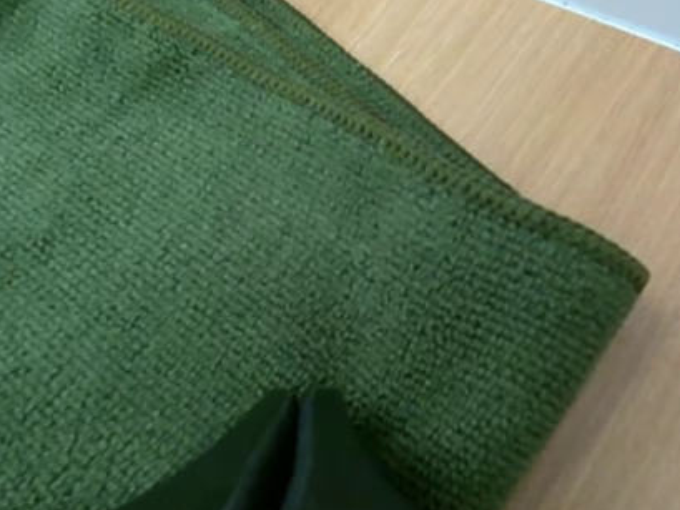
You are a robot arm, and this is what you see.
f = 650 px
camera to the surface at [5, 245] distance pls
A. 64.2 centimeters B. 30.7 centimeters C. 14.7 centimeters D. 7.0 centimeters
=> C.
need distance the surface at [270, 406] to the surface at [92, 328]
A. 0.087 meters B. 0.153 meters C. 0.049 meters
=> C.
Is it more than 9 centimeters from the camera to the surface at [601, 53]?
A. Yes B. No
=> A.
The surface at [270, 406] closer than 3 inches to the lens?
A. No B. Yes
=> A.
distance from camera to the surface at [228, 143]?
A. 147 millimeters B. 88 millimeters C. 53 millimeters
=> A.
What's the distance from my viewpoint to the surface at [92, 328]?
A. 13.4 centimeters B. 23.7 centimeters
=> A.
